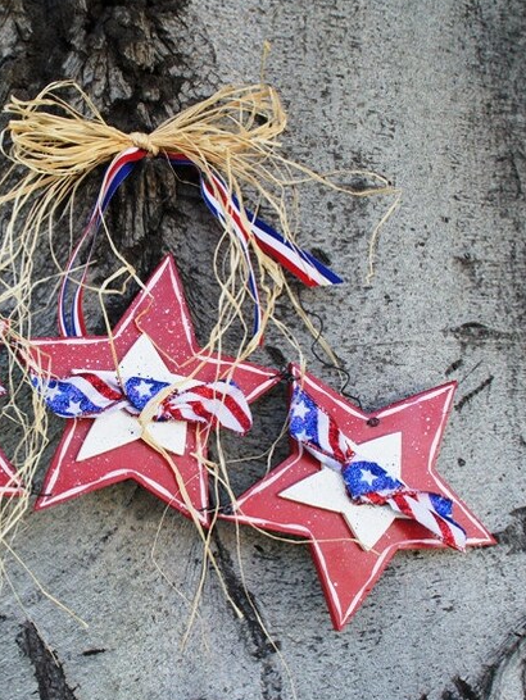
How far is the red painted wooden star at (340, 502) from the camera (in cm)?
115.6
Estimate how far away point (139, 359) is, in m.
1.13
